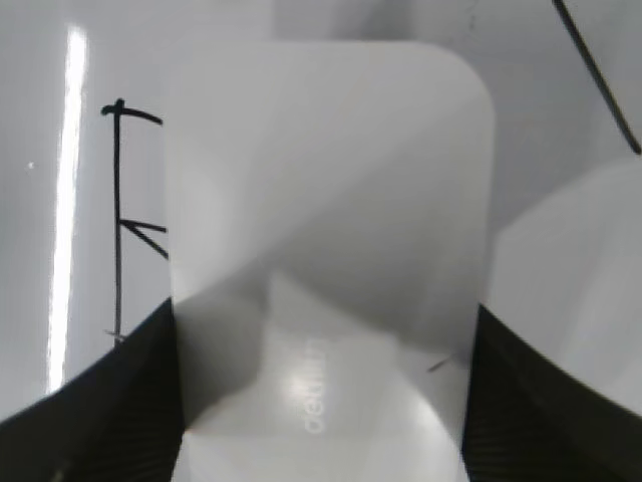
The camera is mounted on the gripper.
Q: Along the viewing direction, how far away is the eraser @ (331, 222)?
A: 9.0 centimetres
Q: What is the distance between the camera and the point at (39, 429)?
A: 6.8 centimetres
Q: Next: the point at (348, 181) or the point at (128, 201), which is closer to the camera?
A: the point at (348, 181)
Q: Who is nearer to the camera, the point at (163, 20) or the point at (366, 412)?
A: the point at (366, 412)
Q: Could you figure out which of the point at (367, 388) and the point at (83, 416) is farther away?
A: the point at (367, 388)
Q: What distance is there between the point at (348, 181) and the eraser @ (331, 222)?
A: 0.8 centimetres
